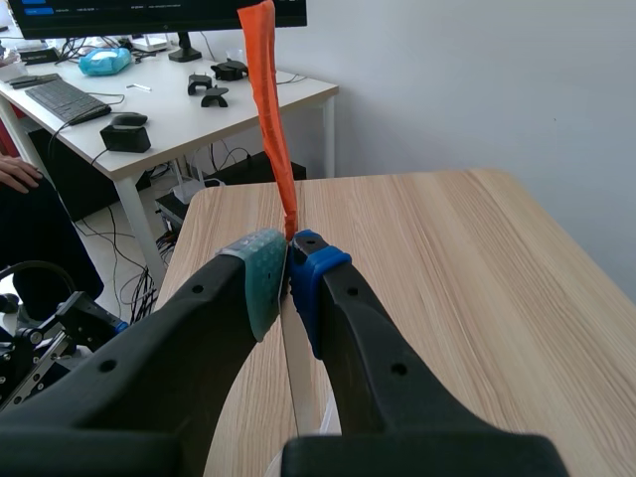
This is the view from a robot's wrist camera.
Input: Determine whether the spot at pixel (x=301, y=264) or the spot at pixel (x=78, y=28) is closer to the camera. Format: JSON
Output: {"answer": "spot at pixel (x=301, y=264)"}
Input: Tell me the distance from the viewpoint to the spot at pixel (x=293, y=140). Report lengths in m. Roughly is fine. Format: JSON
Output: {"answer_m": 1.44}
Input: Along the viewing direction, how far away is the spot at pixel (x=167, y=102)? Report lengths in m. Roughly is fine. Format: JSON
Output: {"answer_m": 1.12}
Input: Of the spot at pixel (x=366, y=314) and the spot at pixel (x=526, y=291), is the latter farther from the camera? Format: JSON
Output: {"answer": true}
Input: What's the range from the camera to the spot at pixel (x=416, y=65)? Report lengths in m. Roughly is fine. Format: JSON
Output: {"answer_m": 0.98}
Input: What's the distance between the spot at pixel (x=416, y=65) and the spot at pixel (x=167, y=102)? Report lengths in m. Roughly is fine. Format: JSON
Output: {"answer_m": 0.70}
